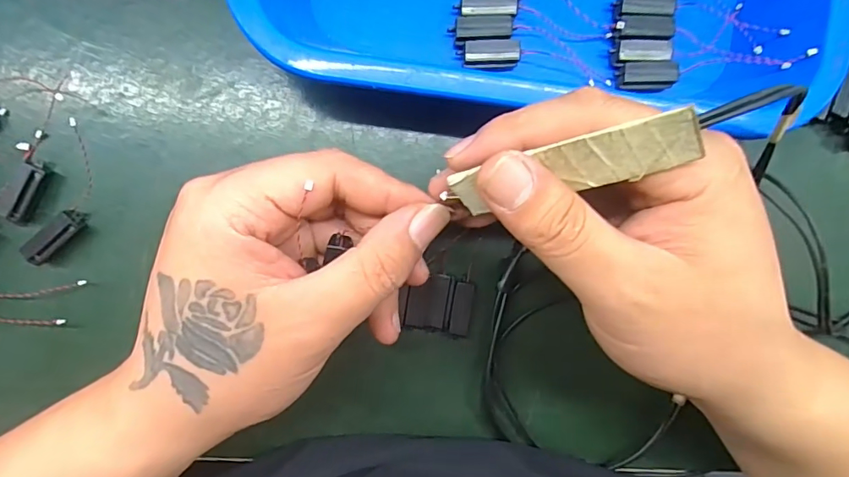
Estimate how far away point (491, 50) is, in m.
0.23
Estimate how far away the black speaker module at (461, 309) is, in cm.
24.9
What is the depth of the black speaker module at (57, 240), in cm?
23.3
